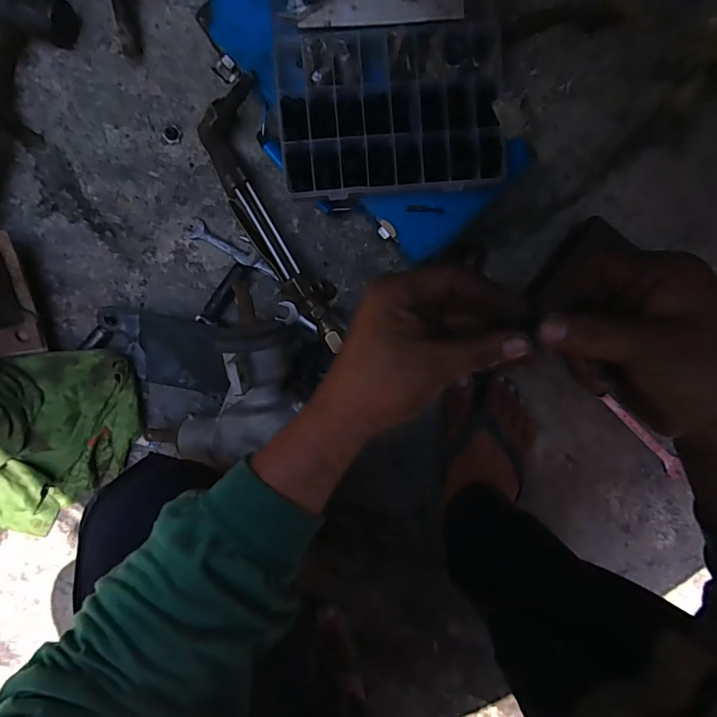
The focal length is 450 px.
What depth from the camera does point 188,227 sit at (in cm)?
51.8

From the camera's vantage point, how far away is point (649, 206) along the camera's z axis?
518 mm

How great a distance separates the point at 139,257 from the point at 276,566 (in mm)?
406

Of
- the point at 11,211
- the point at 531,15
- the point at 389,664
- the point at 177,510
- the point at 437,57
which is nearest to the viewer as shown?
the point at 177,510

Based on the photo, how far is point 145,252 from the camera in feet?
1.716

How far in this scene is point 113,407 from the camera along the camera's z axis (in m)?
0.537

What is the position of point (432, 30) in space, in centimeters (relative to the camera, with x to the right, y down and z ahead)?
(6.4, -28.0, 38.7)

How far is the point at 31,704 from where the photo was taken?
220 mm

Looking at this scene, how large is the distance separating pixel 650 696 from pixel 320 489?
0.192 metres

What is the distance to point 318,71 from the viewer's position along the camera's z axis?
1.268 ft

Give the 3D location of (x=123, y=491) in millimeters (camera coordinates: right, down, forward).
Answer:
(-186, 105, 358)

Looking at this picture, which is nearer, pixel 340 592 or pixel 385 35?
pixel 385 35

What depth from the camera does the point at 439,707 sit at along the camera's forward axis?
60.7cm

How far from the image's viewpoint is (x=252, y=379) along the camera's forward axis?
0.403m

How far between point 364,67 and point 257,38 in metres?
0.104

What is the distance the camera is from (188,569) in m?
0.253

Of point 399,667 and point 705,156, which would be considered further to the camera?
point 399,667

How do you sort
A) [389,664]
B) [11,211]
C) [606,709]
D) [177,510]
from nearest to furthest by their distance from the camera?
[606,709] → [177,510] → [11,211] → [389,664]

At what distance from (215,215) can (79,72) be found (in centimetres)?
18.7

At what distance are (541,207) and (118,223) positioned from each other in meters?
0.473

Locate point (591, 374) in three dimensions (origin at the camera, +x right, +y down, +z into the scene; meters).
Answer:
(0.137, 0.009, 0.265)

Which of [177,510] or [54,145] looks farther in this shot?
[54,145]

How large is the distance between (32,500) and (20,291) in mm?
249
